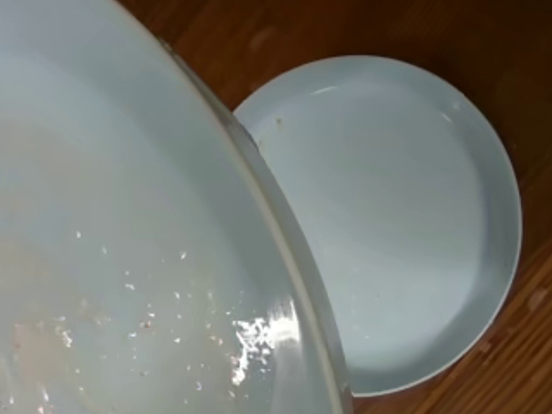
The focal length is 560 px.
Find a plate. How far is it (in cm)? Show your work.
Pixel: (378, 142)
Edge pixels: (338, 58), (463, 353)
Apparent span = √((463 - 338)² + (353 - 58)²) = 320 px
Real span ≈ 17.7 cm
Depth = focal length × real span / apparent span = 560 × 17.7 / 320 = 31.0 cm
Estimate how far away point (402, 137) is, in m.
0.311
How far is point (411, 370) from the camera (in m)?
0.311
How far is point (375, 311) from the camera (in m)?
0.318
